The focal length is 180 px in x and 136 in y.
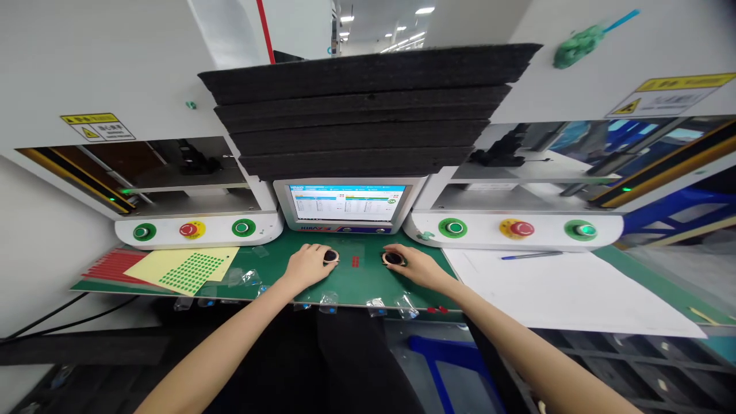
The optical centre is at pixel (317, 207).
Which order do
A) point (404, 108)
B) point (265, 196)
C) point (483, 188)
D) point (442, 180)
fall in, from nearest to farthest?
point (404, 108), point (442, 180), point (265, 196), point (483, 188)

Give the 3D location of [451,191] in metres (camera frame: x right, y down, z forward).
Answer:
(0.345, -0.054, 0.473)

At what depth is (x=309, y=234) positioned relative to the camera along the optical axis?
1.601 ft

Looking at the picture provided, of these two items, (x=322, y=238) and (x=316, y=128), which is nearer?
(x=316, y=128)

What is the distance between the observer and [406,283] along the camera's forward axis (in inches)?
14.62

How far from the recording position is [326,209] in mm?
410

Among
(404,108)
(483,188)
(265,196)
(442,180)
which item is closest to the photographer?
(404,108)

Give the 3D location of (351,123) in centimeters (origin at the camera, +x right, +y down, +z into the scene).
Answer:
(4.1, -13.2, 21.7)

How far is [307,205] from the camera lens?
0.405m

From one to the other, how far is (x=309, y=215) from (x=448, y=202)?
34.0cm

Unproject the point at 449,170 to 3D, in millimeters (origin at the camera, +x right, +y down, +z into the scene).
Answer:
(238, -89, 330)

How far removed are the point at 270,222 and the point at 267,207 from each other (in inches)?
2.11

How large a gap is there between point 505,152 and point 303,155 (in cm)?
47.4

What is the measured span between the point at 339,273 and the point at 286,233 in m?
0.190

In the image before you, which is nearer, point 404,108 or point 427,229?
point 404,108

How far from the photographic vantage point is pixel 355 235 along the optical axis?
18.70 inches

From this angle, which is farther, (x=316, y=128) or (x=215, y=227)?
(x=215, y=227)

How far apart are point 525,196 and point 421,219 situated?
0.274 meters

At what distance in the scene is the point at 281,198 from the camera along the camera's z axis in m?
0.389

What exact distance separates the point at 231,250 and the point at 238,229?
85 mm

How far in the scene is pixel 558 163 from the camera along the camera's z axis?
0.435m

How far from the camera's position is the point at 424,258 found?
342mm

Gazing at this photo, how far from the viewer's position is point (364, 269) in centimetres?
40.1
